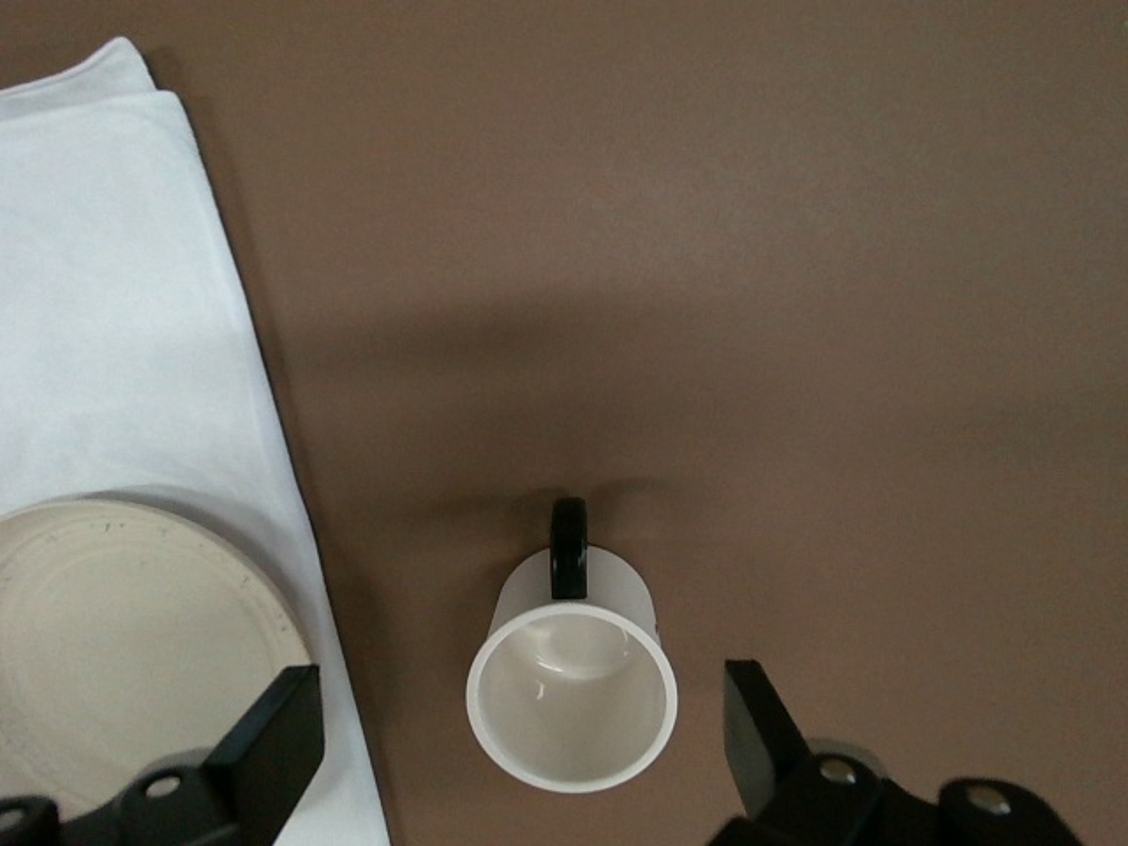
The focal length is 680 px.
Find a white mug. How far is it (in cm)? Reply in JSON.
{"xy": [570, 686], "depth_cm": 39.4}
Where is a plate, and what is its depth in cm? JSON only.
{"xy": [143, 633], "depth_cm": 39.1}
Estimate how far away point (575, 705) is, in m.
0.379
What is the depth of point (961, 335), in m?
0.354
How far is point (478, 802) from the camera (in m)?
0.425
